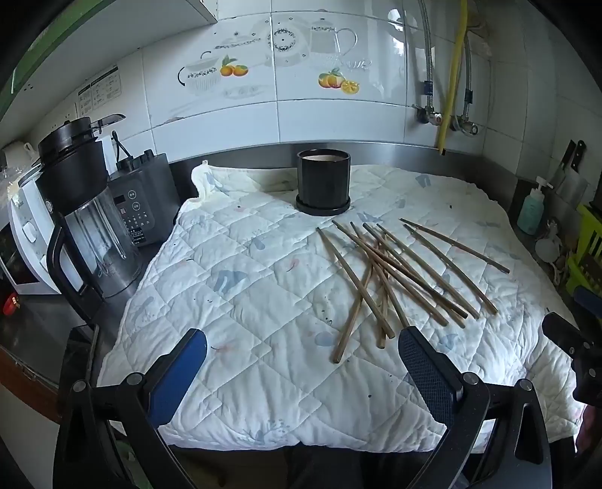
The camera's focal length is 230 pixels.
Prompt: Would you mind estimating how wide the black round holder is in m? Leave out the unit.
Response: 0.100

Prompt: which one closer to camera, the white quilted cloth or the black round holder?
Response: white quilted cloth

